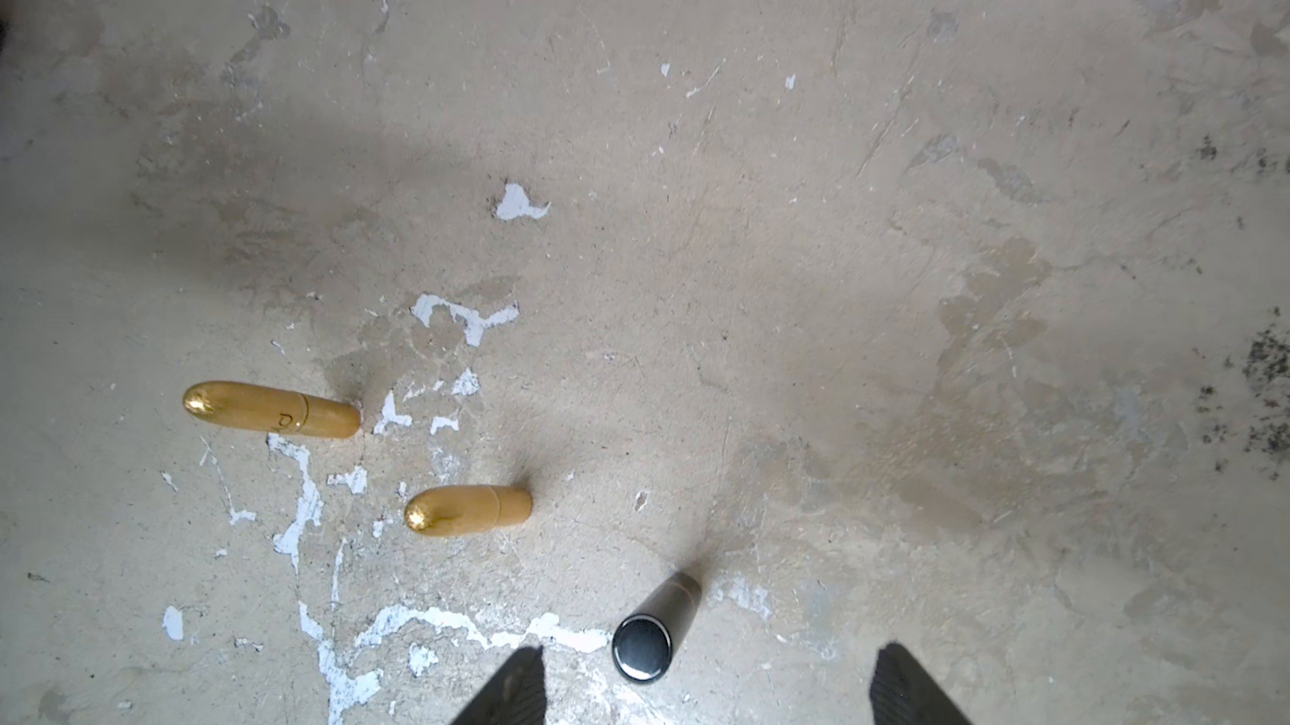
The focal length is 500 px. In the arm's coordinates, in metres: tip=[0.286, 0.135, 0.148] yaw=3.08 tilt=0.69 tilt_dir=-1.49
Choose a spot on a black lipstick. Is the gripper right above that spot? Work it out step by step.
Black lipstick: pixel (654, 628)
Spot straight below the gripper: (741, 578)
Gap right in the picture ≈ -0.024 m
Gap up in the picture ≈ -0.005 m
Picture right, in the arm's axes = (cos(yaw), sin(yaw)) = (cos(3.08), sin(3.08)) = (-0.998, 0.062)
Picture up, in the arm's axes = (-sin(yaw), cos(yaw)) = (-0.062, -0.998)
Move = gap right · picture right + gap up · picture up = -0.024 · (-0.998, 0.062) + (-0.005) · (-0.062, -0.998) = (0.024, 0.004) m
New position = tip + move = (0.286, 0.135) + (0.024, 0.004) = (0.310, 0.139) m
Length of the move = √(0.024² + 0.004²) = 0.024 m
Lined up (within 0.02 m)? 0.024 ≥ 0.02, so no
